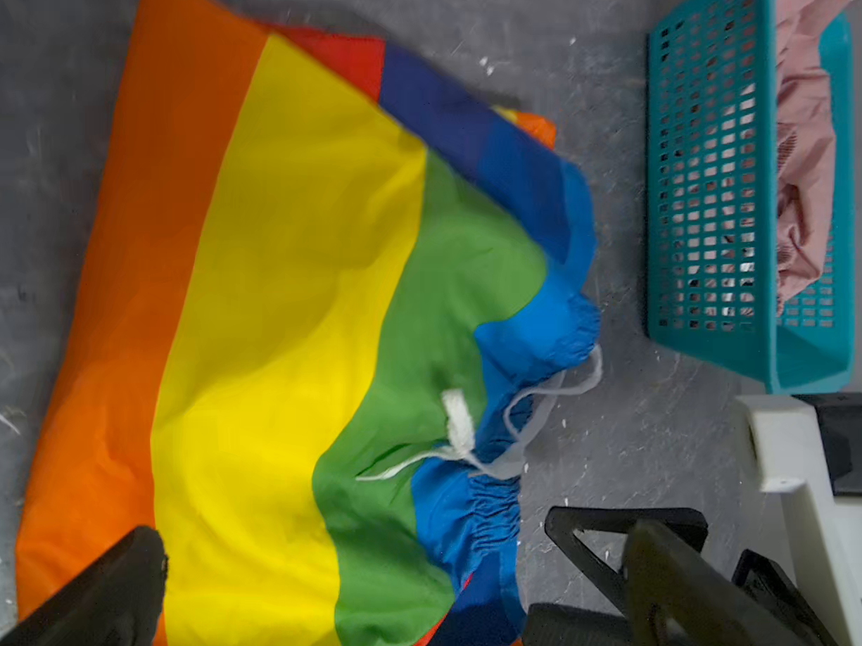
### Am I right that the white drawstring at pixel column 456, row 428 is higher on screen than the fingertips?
yes

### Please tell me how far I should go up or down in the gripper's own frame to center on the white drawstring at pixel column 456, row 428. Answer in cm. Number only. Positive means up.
-5.2

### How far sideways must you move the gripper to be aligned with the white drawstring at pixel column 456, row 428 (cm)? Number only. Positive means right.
2.8

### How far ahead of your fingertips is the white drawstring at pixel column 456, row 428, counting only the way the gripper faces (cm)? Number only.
9.5

